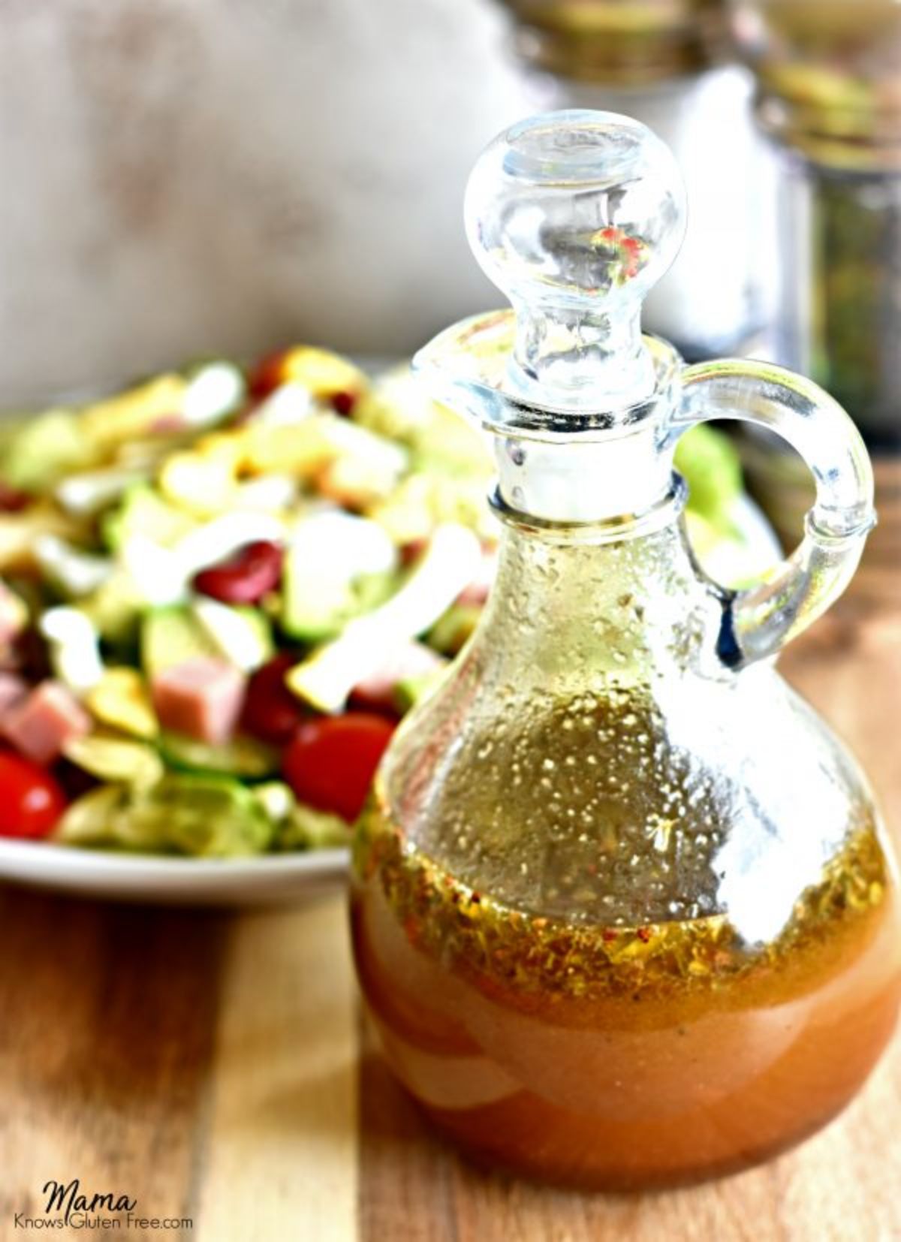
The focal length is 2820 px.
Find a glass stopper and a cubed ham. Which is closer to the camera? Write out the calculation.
Glass stopper: at (577, 250), depth ≈ 42.6 cm
Cubed ham: at (200, 698), depth ≈ 57.5 cm
Compare the depths: 42.6 < 57.5
Closer: glass stopper
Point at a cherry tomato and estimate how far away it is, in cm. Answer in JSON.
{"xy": [336, 761], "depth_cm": 56.7}
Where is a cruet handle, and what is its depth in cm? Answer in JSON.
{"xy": [822, 523], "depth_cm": 44.6}
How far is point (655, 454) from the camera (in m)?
0.445
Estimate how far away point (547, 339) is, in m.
0.437
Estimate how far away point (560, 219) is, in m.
0.424
